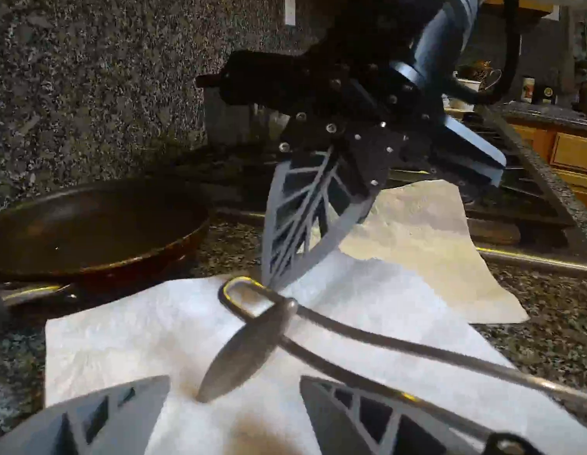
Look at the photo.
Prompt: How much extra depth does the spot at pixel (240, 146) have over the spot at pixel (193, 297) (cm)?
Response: ~28.5 cm

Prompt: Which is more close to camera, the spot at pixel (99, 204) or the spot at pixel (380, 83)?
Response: The spot at pixel (380, 83)

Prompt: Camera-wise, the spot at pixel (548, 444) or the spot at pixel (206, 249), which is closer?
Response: The spot at pixel (548, 444)

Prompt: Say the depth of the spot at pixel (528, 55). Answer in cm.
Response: ~203.1 cm

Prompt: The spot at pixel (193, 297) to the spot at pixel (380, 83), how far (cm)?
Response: ~13.0 cm

